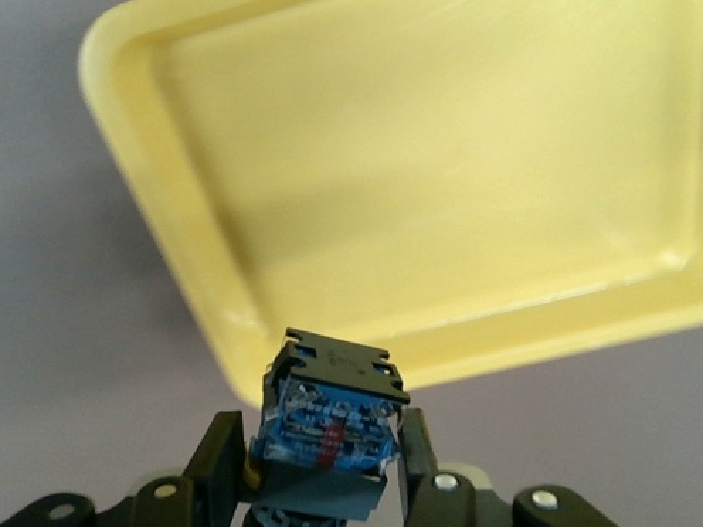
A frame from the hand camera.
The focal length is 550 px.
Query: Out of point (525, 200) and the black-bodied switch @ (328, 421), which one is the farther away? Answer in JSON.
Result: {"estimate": "point (525, 200)"}
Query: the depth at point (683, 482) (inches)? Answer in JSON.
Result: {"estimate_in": 18.7}
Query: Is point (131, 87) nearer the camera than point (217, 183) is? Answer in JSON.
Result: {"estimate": true}
